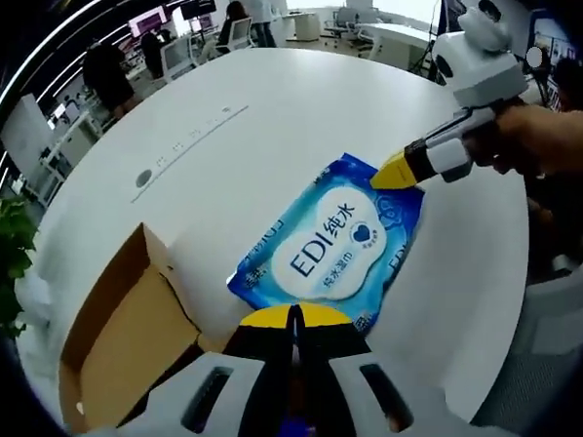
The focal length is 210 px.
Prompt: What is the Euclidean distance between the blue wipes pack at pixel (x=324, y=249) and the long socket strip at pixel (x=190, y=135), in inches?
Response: 13.3 in

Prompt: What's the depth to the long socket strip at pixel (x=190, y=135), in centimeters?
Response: 34.1 cm

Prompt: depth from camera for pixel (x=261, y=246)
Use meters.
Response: 0.169 m

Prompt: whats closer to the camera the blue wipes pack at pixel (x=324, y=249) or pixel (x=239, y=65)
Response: the blue wipes pack at pixel (x=324, y=249)

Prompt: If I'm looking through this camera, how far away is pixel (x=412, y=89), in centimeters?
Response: 36.3 cm

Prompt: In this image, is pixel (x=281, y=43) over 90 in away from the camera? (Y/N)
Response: Y

